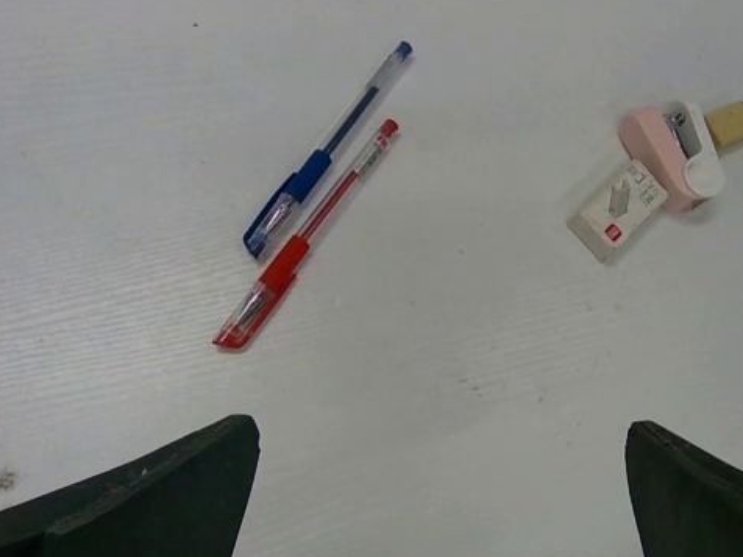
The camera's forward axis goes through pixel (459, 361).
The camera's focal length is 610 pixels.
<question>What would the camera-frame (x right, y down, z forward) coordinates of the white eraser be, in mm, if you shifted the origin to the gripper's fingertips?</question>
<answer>(96, -104, 186)</answer>
